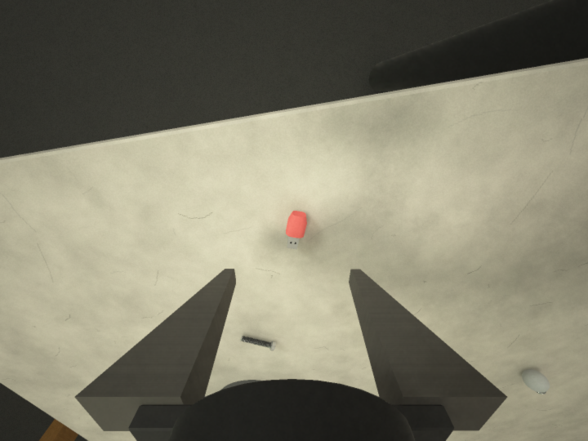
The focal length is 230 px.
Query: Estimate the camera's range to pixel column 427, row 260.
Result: Approximately 19.7 cm.
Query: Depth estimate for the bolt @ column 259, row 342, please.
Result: Approximately 24.2 cm.
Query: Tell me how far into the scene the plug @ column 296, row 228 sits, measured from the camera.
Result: Approximately 16.5 cm.
